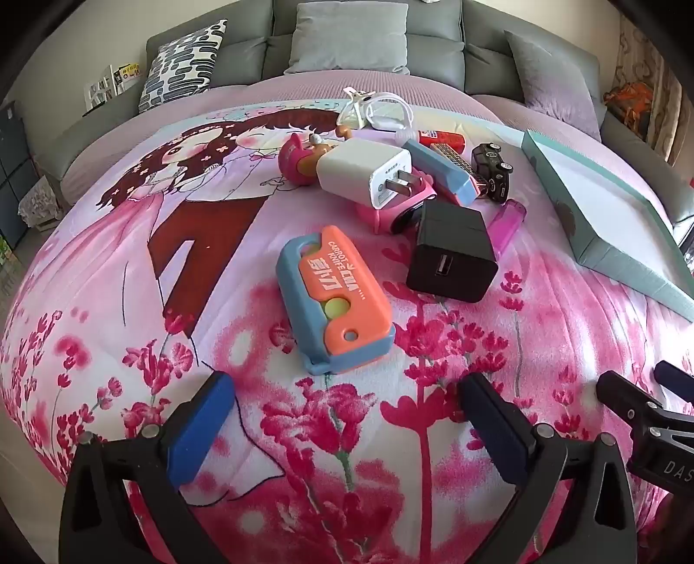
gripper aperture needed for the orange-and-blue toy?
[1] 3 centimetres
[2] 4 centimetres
[2] 4 centimetres
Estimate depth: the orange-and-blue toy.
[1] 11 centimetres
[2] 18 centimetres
[1] 11 centimetres
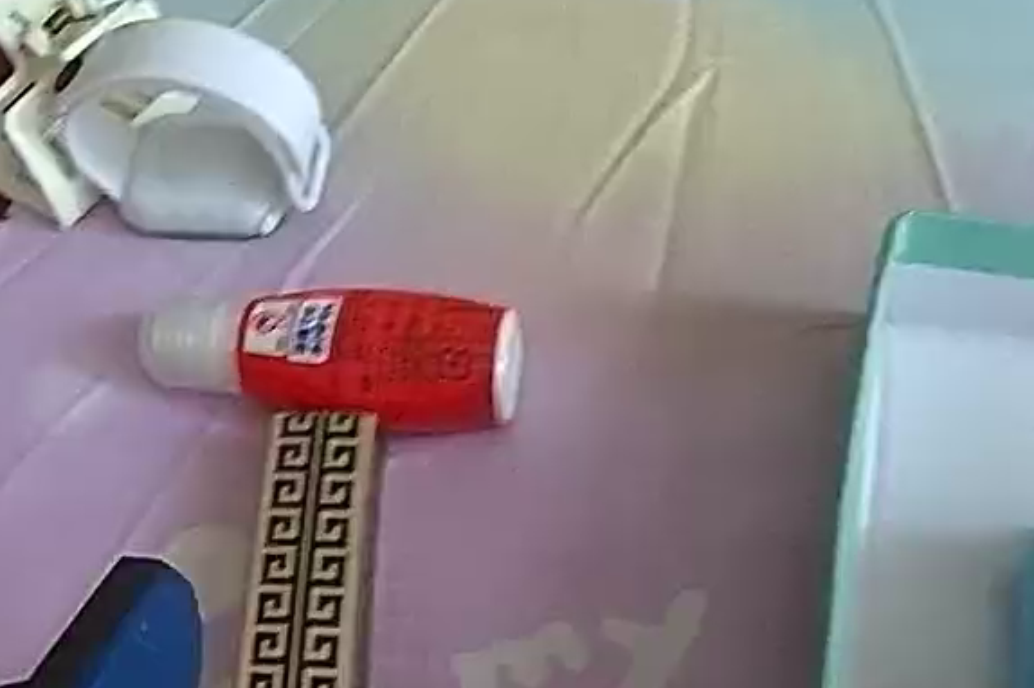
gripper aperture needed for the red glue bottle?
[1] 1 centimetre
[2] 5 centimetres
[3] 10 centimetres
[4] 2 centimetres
[4] 2 centimetres
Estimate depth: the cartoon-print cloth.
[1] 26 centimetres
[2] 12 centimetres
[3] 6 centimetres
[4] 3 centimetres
[1] 26 centimetres
